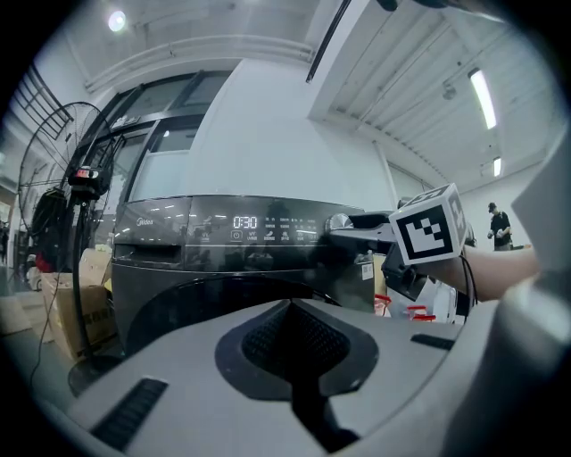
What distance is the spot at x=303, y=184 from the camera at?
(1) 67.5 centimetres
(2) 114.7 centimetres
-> 2
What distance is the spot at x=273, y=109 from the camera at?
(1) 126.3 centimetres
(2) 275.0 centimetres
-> 1
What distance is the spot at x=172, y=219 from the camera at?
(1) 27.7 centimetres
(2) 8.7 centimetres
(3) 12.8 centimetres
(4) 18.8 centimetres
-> 4
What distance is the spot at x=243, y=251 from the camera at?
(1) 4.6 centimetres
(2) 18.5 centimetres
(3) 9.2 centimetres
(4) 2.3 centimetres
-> 2
